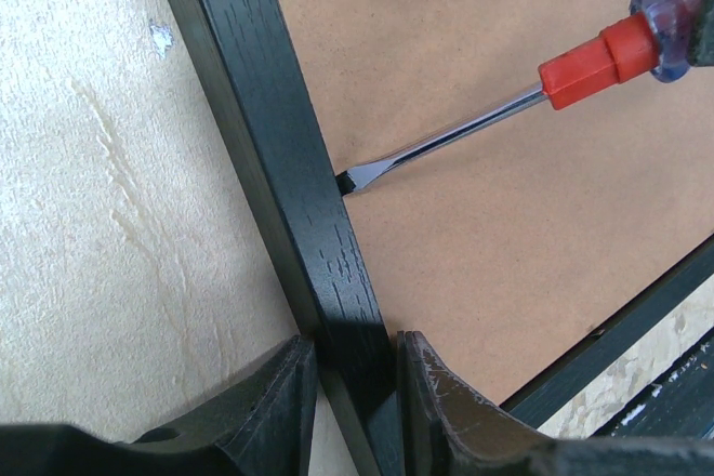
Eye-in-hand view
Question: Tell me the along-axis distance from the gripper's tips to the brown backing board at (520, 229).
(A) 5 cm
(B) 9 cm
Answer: (A) 5 cm

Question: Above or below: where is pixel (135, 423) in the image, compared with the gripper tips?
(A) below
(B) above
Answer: (A) below

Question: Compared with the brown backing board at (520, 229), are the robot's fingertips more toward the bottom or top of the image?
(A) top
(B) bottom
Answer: (B) bottom

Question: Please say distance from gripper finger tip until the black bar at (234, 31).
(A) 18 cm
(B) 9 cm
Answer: (B) 9 cm

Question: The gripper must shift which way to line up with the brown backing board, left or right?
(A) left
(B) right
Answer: (B) right

